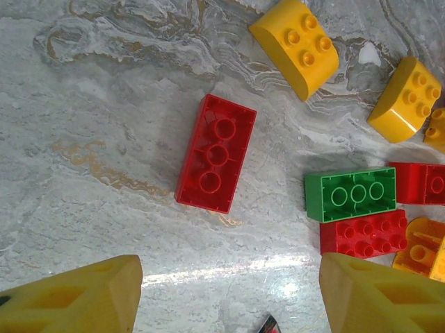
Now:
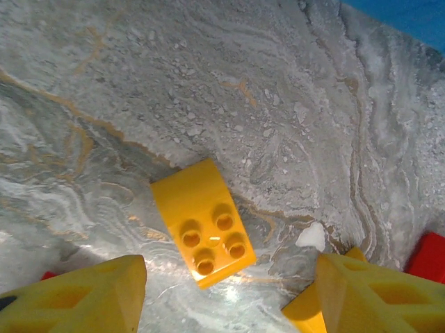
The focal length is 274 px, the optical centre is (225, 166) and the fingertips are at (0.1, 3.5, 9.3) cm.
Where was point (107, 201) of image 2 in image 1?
[224, 45]
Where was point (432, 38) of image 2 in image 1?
out of view
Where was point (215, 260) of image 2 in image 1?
[313, 56]
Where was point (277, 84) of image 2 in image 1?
out of view
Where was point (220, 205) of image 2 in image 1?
[304, 14]
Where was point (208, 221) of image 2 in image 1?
[300, 27]
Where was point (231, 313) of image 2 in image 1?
[331, 127]
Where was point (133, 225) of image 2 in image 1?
[245, 62]
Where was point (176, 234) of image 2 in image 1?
[282, 40]
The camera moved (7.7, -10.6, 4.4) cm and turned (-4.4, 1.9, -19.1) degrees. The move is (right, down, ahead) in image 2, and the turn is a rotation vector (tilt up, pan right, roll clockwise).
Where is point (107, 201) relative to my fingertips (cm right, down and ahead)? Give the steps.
Same point in image 1: (224, 45)
Lens distortion: small
Without the rotation = (224, 45) rotated by (4.4, -1.9, 19.1) degrees = (260, 25)
Disparity in y = 25 - 201 = -176 px
Pixels from centre = 25 - 166 = -141 px
Depth = (focal length · move down - pixels from centre · move ahead) / disparity = (274 · (-10.6) - (-141) · 4.4) / (-176) = (-2904.4 - (-620.4)) / (-176) = -2284 / (-176) = 13.0 cm
Right of the camera = (x - centre x) · depth / focal length = (107 - 225) · 13.0 / 274 = -5.6 cm
Down from the camera = (y - centre y) · depth / focal length = (201 - 166) · 13.0 / 274 = 1.7 cm
From the fingertips = (right, down, depth) - fingertips = (-5.6, 1.7, 13.0) - (0.1, 3.5, 9.3) = (-5.7, -1.8, 3.7) cm
If I closed now, would that point be between the fingertips? no
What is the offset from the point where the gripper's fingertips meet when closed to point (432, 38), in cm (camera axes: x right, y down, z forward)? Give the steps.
Same point in image 1: out of view, so can't triangulate
Depth by eye ≈ 12.6 cm
Right of the camera ≈ 9.7 cm
Down from the camera ≈ -6.0 cm
From the fingertips = (right, down, depth) - fingertips = (9.7, -6.0, 12.6) - (0.1, 3.5, 9.3) = (9.6, -9.5, 3.3) cm
If I closed now, would that point be between the fingertips? no
